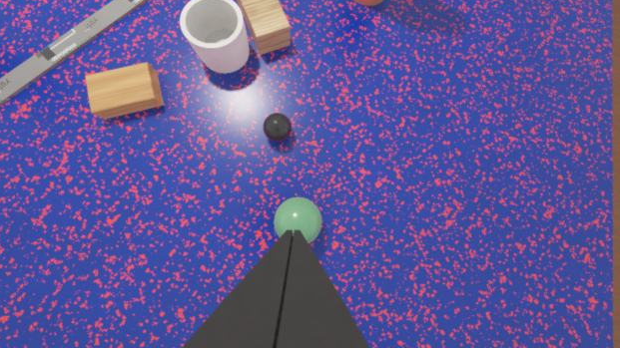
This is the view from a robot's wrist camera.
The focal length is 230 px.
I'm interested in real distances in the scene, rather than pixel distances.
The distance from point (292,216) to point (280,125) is 0.084m.
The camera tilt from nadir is 8°.
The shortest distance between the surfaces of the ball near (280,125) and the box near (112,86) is 0.107m.
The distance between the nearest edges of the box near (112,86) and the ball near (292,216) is 0.160m.
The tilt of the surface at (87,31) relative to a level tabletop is 0°.
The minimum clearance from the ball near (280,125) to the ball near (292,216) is 0.057m.
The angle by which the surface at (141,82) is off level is 0°.
